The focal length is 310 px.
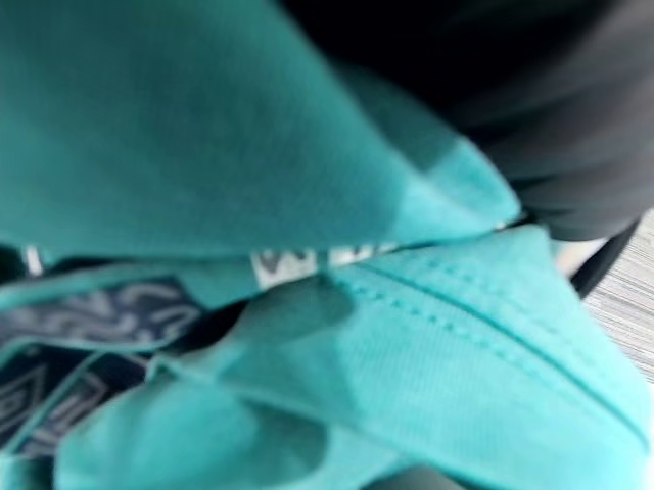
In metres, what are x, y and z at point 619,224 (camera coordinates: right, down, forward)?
(0.089, -0.010, 0.097)

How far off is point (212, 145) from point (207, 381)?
4.4 cm

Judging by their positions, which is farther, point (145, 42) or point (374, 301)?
point (374, 301)

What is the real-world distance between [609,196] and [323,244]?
0.082 m

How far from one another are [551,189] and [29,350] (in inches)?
4.91

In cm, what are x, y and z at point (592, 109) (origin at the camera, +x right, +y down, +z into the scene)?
(5.2, -2.9, 6.2)

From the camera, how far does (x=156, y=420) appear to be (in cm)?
6.1

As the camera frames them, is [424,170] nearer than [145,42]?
No

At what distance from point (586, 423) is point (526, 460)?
0.017 meters

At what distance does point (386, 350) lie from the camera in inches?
2.39

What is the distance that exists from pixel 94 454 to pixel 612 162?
0.439 ft

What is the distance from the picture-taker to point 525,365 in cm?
6.6

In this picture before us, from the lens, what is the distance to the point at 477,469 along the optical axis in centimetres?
6.0

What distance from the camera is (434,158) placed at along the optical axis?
62mm

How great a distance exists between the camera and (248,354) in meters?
0.062

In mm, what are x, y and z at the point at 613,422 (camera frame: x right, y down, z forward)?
(62, 37, 68)

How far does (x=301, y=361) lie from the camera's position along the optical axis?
6.0 cm

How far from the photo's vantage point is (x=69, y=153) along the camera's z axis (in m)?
0.045

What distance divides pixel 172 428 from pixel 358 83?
0.075 metres

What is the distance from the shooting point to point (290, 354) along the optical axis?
0.061m
